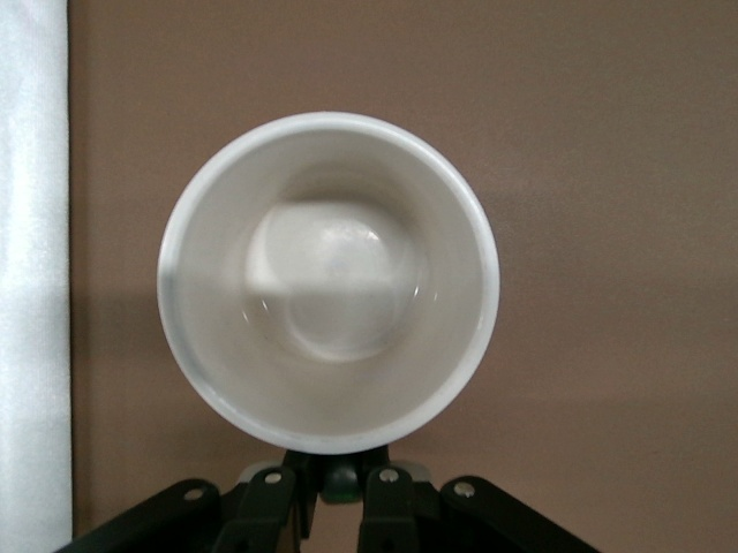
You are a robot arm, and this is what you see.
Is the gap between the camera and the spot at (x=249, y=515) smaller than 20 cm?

Yes.

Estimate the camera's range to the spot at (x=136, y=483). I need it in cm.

21.2 cm.

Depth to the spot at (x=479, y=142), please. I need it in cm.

20.9 cm.

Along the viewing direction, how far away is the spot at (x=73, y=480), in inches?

8.4 in.

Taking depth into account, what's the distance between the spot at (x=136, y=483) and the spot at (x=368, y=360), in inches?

5.0 in.

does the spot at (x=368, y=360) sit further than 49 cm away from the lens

No.

